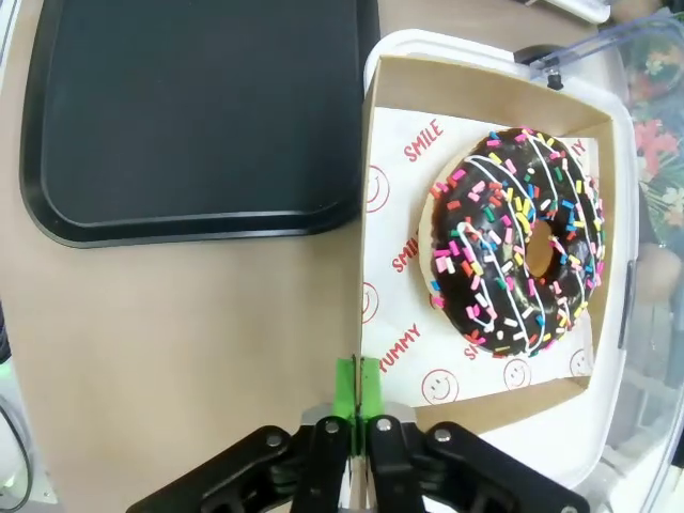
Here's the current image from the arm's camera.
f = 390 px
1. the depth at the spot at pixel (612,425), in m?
0.354 m
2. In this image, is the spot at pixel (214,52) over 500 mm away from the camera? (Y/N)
N
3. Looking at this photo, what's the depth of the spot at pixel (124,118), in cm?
23.5 cm
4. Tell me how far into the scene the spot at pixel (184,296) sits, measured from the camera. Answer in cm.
26.1 cm
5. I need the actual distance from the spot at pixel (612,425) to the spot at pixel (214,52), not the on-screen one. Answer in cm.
55.6 cm
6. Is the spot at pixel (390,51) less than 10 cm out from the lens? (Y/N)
N
